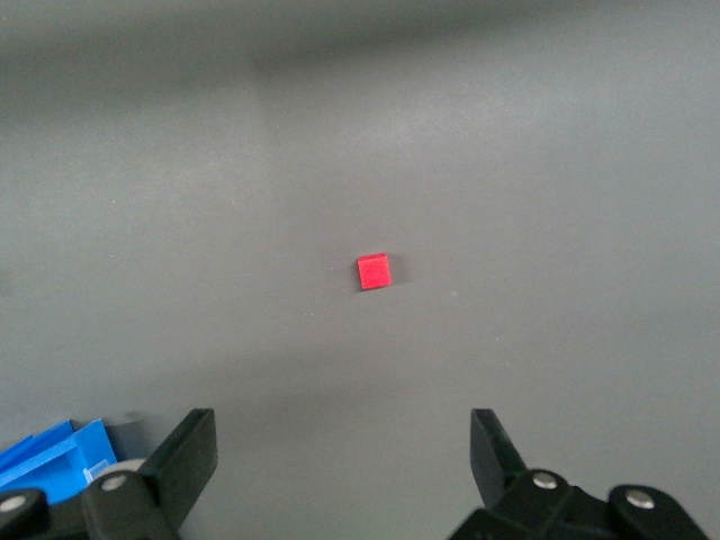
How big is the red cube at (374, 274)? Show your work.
Actual size ~ 4.3 cm
Endpoints: (372, 254), (376, 287)
Apparent size = sqrt((376 - 372)**2 + (287 - 254)**2) = 33 px
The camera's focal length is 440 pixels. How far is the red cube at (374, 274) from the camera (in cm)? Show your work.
Distance = focal length * actual size / apparent size = 440 * 4.3 / 33 = 57.3 cm
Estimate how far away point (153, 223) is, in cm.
56.0
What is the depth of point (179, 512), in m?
0.124
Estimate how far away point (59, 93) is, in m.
0.537
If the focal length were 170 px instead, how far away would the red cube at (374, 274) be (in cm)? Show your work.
Distance = focal length * actual size / apparent size = 170 * 4.3 / 33 = 22.2 cm
